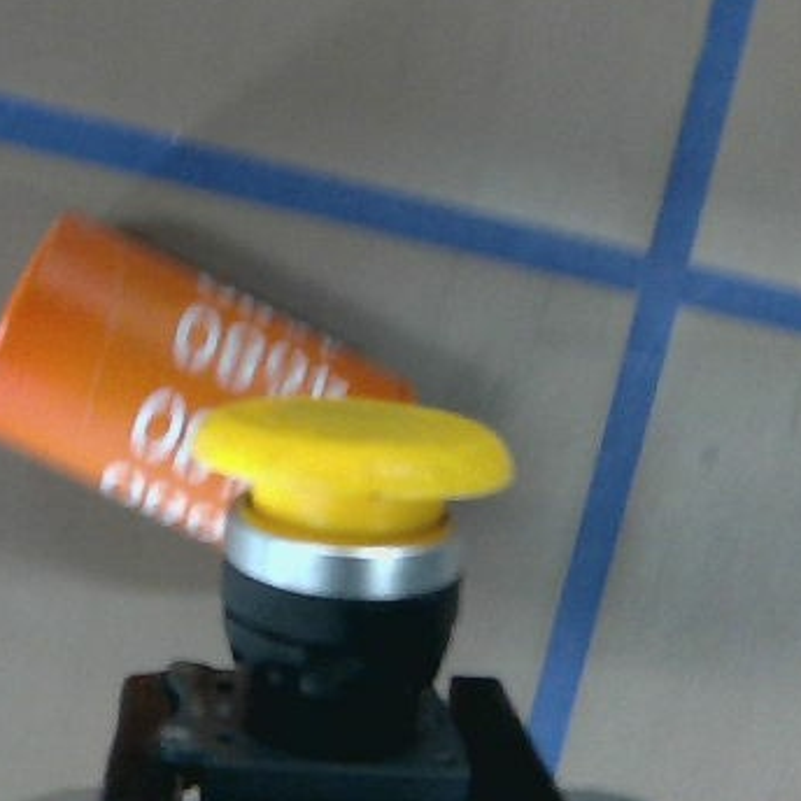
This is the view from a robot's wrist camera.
Which side of the yellow-capped button located at <341, 469> is the orange cylinder located at <119, 341> not on, left or right? Return JSON. -> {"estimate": "right"}
Which side of centre would the orange cylinder located at <119, 341> appear on in a copy of this photo wrongly mirrored left-to-right once, left or right? Return JSON. -> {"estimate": "right"}
Is it correct to say that the orange cylinder located at <119, 341> sits farther from the camera than the yellow-capped button located at <341, 469>? Return JSON. -> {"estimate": "yes"}
If someone denied that the orange cylinder located at <119, 341> is nearer the camera than the yellow-capped button located at <341, 469>, would they be wrong or right? Return JSON. -> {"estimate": "right"}
